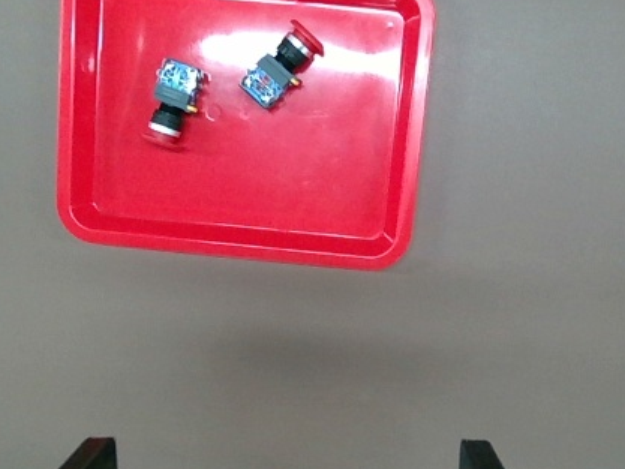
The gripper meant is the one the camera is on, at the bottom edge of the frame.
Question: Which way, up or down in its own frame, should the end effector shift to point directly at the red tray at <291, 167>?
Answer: up

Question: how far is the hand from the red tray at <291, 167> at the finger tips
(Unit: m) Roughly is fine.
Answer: approximately 0.41 metres

